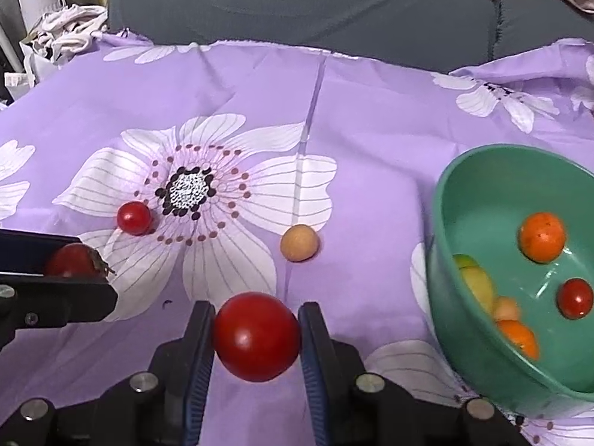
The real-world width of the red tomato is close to 3 centimeters.
